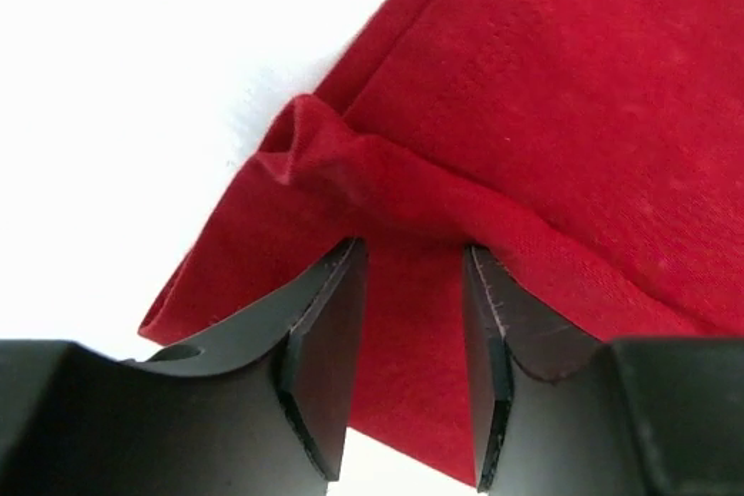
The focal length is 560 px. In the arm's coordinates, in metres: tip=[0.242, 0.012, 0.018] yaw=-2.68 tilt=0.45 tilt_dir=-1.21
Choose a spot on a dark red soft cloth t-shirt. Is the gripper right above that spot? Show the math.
Dark red soft cloth t-shirt: at (627, 83)
Going straight down, the gripper lands at: (410, 249)
Error right in the image ≈ 0.056 m
Error up in the image ≈ 0.043 m
Image right, in the arm's axes = (cos(yaw), sin(yaw)) = (cos(-2.68), sin(-2.68)) = (-0.895, -0.445)
Image up, in the arm's axes = (-sin(yaw), cos(yaw)) = (0.445, -0.895)
Move = error right * image right + error up * image up = 0.056 * (-0.895, -0.445) + 0.043 * (0.445, -0.895) = (-0.031, -0.063) m
New position = tip + move = (0.242, 0.012) + (-0.031, -0.063) = (0.211, -0.051) m
Length of the move = sqrt((-0.031)^2 + (-0.063)^2) = 0.070 m
Lined up (within 0.02 m)? 0.070 >= 0.02, so no
